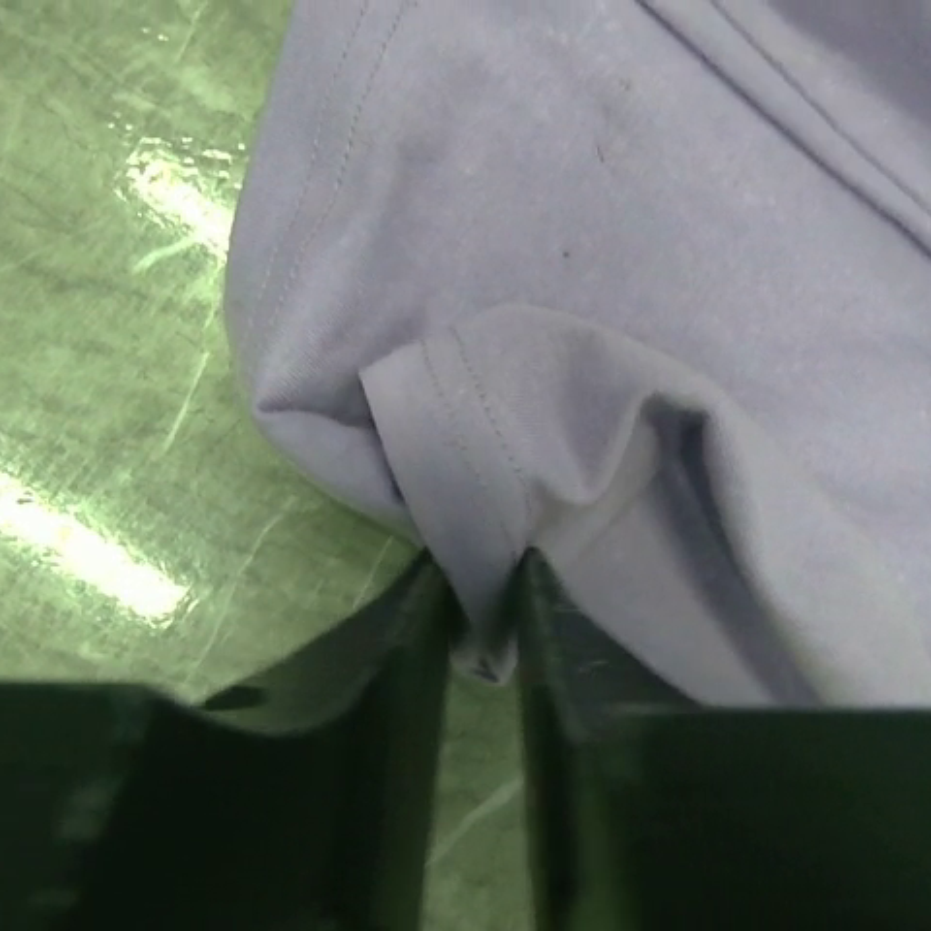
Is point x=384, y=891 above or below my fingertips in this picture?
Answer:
In the picture, point x=384, y=891 is below the fingertips.
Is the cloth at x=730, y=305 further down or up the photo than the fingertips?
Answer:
In the photo, the cloth at x=730, y=305 appears further up.
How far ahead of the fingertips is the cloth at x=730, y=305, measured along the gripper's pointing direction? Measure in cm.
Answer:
5.5 cm along the approach axis.
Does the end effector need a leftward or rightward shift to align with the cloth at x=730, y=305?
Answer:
I'm going with right.
